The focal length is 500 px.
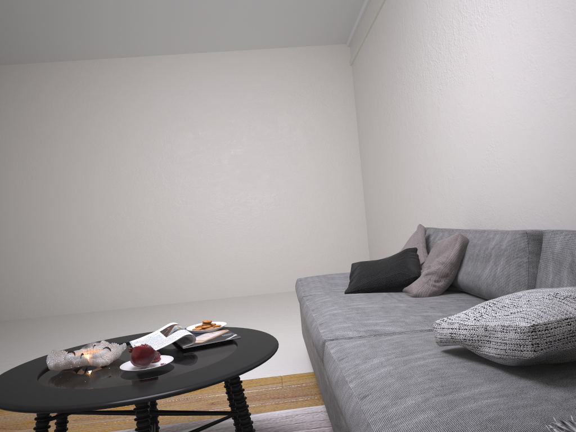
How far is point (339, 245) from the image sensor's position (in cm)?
660

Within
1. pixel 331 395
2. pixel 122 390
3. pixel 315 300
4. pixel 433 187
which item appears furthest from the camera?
pixel 433 187

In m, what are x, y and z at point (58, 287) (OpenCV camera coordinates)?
(-3.16, 0.89, 6.30)

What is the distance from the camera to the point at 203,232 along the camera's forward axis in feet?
21.2

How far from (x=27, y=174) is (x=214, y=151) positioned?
7.70ft

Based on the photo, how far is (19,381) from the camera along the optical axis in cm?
156

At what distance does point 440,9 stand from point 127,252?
4759 millimetres

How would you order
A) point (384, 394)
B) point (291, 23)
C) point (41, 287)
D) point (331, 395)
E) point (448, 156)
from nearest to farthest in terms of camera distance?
point (384, 394) → point (331, 395) → point (448, 156) → point (291, 23) → point (41, 287)

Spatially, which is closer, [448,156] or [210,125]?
[448,156]

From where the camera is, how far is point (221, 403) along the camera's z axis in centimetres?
248

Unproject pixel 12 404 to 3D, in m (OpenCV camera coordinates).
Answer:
(-0.79, 0.50, 1.33)

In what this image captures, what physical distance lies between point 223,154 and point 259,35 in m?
1.55

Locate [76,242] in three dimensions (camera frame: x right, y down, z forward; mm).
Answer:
(-2937, 333, 6332)

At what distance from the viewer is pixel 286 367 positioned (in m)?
3.05

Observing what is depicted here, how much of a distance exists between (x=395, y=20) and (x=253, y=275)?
3.57 m

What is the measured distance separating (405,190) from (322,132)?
2251 mm

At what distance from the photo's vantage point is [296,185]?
658cm

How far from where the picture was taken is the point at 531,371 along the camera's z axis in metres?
1.18

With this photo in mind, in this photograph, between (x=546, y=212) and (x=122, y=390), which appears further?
(x=546, y=212)

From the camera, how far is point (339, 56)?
6.66 meters

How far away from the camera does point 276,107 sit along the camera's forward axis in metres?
6.58

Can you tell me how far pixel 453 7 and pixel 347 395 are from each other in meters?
2.78
